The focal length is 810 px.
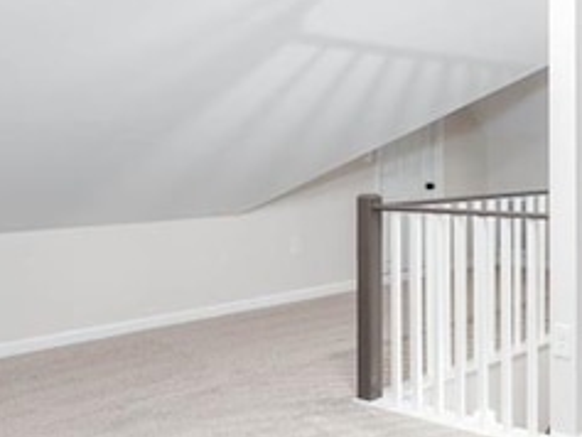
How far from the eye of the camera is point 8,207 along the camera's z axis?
4516 mm

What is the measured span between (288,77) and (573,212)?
1900 millimetres

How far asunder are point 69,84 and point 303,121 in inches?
59.8

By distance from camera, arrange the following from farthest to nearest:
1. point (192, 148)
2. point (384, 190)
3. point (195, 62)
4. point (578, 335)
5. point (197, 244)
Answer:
point (384, 190) → point (197, 244) → point (192, 148) → point (195, 62) → point (578, 335)

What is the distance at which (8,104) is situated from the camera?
11.7ft

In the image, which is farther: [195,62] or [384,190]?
[384,190]

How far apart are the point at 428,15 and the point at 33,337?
9.20 feet

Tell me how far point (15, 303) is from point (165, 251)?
917 mm

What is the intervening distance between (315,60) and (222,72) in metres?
0.51

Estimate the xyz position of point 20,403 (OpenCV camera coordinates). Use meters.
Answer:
(-1.13, 0.79, 3.93)

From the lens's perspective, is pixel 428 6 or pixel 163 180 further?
pixel 163 180

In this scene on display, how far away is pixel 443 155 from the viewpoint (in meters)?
7.10

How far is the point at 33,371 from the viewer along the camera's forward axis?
4459 millimetres

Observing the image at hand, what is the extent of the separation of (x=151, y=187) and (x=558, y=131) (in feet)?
8.79

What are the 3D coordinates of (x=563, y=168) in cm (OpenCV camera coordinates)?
(99, -18, 281)

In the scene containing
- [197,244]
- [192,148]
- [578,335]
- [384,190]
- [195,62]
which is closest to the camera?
[578,335]

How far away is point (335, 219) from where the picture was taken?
6.28m

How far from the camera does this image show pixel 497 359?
419 cm

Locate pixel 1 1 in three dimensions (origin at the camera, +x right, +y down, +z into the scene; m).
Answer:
(-0.95, -0.75, 2.96)

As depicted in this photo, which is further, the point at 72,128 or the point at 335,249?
the point at 335,249

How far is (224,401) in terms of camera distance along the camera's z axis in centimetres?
375

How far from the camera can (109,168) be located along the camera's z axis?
14.6ft

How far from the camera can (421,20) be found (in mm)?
4190
